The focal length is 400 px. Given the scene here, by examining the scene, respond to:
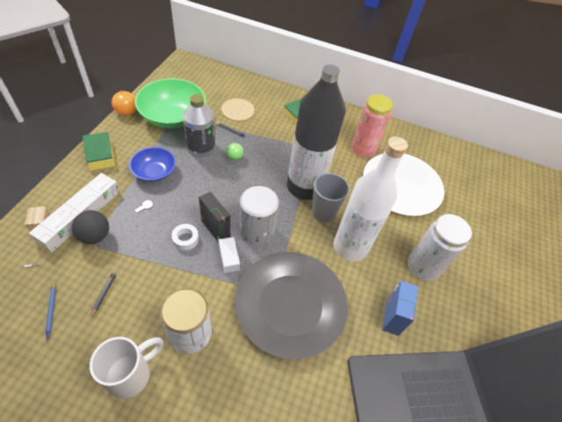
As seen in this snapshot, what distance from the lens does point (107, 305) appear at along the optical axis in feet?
2.374

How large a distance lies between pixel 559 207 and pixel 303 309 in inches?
27.83

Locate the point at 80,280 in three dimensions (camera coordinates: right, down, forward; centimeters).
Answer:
(-37.6, 12.9, 74.7)

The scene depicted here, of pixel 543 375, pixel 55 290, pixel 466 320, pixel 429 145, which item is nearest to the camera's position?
pixel 543 375

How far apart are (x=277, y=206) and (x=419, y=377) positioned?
1.285 ft

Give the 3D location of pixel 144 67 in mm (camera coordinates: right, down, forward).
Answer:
(-844, -887, 2462)

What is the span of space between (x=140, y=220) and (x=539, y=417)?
78.1 cm

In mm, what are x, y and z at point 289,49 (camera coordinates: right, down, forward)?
(23, -441, 1091)

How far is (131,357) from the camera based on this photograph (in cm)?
67.1

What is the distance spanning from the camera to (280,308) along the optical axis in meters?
0.747

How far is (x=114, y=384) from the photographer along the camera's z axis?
0.566 metres

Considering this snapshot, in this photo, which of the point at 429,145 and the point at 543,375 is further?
the point at 429,145

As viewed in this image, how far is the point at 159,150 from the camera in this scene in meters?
0.926

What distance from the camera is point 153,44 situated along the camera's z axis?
2.612 metres

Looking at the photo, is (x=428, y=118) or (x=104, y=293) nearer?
(x=104, y=293)

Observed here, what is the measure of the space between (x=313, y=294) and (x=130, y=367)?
34.5 centimetres

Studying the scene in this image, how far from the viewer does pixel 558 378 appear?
1.976 feet

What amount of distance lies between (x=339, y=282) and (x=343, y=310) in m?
0.057

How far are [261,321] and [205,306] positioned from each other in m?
0.140

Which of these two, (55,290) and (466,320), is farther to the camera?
(466,320)

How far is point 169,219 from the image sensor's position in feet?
2.769

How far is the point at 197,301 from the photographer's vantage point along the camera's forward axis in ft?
2.063

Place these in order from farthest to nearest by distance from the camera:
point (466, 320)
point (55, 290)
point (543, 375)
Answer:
point (466, 320) → point (55, 290) → point (543, 375)
